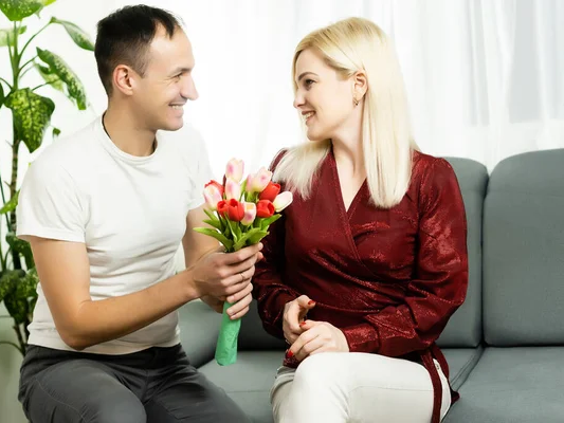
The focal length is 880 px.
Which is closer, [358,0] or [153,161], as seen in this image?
[153,161]

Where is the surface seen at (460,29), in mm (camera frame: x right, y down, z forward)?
(622, -635, 3056)

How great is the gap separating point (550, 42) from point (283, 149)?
111 cm

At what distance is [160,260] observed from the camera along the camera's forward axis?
212 centimetres

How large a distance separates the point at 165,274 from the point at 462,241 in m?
0.73

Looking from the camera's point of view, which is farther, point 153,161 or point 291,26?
point 291,26

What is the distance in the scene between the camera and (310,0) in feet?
10.7

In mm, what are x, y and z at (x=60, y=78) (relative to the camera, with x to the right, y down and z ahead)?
(-723, -434, 2857)

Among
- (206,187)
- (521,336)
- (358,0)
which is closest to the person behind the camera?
(206,187)

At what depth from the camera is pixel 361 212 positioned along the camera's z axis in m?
2.14

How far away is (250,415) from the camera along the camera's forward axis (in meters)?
2.25

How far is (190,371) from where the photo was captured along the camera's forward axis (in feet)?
7.08

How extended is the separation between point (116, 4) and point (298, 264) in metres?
1.88

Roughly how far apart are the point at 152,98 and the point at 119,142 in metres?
0.13

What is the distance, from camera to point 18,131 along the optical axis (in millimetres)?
2787

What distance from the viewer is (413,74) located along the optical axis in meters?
3.13

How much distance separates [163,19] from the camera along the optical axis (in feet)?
6.92

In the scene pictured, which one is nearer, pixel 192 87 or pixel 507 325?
pixel 192 87

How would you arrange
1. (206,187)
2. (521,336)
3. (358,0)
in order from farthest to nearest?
(358,0) → (521,336) → (206,187)

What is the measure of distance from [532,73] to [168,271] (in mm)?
1528

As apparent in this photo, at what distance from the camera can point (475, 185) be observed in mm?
2845

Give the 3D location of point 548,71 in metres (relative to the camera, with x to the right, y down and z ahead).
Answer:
(0.90, -0.48, 2.98)

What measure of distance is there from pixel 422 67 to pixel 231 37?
78 cm
